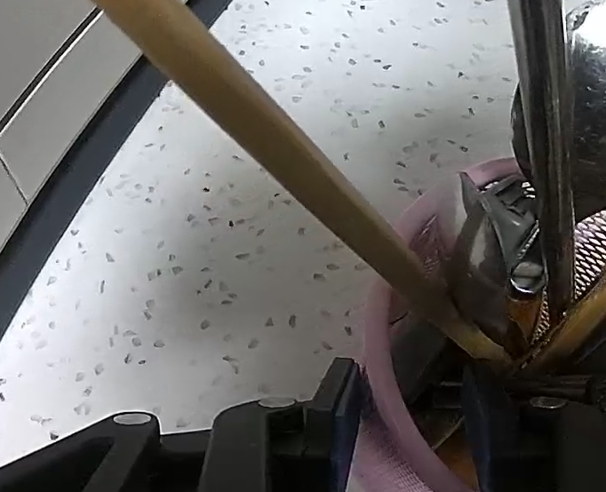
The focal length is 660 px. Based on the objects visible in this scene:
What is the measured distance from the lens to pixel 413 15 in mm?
294

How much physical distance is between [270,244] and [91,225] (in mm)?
68

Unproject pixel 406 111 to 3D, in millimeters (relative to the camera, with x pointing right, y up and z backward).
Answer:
(42, 56, -271)

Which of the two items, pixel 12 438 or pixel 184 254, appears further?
pixel 184 254

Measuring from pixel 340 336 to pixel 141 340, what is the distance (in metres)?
0.069

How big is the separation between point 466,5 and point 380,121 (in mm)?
85

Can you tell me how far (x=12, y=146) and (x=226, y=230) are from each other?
0.278ft

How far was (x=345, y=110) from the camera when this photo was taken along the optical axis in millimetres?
269

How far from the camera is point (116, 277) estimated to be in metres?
0.234

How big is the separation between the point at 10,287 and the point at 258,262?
0.303 ft

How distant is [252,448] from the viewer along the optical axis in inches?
3.61

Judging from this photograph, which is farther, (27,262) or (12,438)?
(27,262)

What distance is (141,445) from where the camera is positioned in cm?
9.1

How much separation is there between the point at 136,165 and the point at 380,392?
0.485ft

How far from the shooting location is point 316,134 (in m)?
0.263

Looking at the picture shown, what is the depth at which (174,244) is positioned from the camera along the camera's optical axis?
24.0 centimetres

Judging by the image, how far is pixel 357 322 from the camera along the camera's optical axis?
0.232m

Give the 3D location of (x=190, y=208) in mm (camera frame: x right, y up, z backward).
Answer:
(-42, 14, -246)

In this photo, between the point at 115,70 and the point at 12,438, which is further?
the point at 115,70

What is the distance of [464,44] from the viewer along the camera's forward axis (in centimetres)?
28.9

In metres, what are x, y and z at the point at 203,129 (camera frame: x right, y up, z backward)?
(-0.040, 0.046, -0.261)
